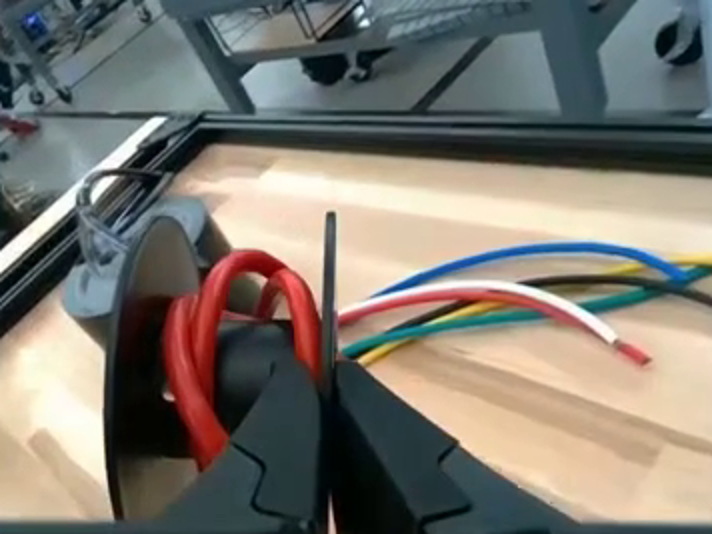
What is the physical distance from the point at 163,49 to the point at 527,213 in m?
4.385

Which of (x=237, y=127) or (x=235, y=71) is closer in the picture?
(x=237, y=127)

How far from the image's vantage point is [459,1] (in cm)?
142.9

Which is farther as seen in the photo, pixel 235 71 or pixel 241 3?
pixel 235 71

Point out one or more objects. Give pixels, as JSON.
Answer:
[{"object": "spool", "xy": [327, 309]}, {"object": "small grey coil", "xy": [115, 255]}]

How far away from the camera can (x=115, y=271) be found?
0.358m

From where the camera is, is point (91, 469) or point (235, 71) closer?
point (91, 469)

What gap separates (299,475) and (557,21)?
1.335 meters

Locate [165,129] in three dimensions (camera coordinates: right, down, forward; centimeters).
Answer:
(-20.4, -14.7, 67.3)

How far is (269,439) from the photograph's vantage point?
0.247ft

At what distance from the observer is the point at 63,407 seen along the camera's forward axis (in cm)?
42.3

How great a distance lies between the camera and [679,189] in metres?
0.347

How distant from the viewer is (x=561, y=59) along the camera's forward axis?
131.4 cm

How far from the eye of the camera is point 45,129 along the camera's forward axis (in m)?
4.108

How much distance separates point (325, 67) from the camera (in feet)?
8.468

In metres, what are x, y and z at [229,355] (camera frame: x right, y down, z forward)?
(-0.023, 0.016, 0.115)

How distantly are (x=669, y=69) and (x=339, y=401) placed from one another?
76.43 inches

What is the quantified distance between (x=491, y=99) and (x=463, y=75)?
21.4cm
